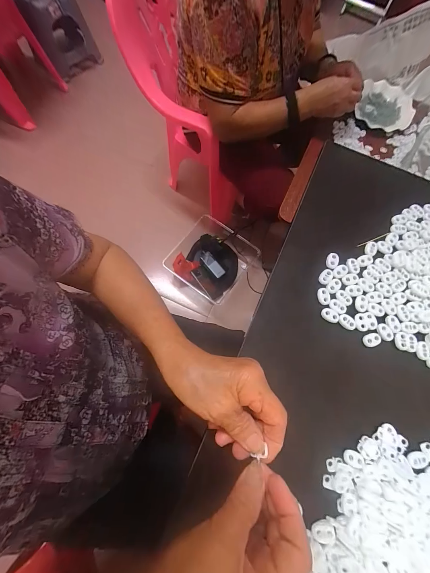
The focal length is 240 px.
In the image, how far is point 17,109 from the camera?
131.3 cm

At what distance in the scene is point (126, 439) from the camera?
1.123ft

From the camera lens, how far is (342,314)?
1.005ft

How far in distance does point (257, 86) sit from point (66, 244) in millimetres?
681

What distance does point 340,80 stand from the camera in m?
0.579

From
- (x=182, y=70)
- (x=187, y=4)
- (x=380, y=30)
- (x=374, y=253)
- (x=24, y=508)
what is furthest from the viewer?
(x=380, y=30)

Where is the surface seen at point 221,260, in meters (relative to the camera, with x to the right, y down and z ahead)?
(0.030, -0.119, 1.078)

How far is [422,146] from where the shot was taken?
0.685 metres

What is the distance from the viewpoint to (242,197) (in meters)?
1.014

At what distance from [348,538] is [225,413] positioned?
20.0cm

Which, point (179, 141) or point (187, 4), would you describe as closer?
point (187, 4)

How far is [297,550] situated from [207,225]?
1.032 m

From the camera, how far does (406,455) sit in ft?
0.873

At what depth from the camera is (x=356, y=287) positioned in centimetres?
31.7

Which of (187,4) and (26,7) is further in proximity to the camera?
(26,7)

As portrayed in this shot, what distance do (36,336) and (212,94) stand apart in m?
0.706

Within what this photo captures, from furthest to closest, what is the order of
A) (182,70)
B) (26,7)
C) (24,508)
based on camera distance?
1. (26,7)
2. (182,70)
3. (24,508)

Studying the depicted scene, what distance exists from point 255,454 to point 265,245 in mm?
898

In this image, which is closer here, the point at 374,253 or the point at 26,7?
the point at 374,253

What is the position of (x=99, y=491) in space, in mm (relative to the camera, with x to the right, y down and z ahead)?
(-153, 272, 318)

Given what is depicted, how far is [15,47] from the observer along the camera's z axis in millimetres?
1630

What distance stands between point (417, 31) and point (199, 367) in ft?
4.635

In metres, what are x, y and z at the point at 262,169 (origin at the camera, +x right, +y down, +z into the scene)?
(0.168, -0.417, 0.853)
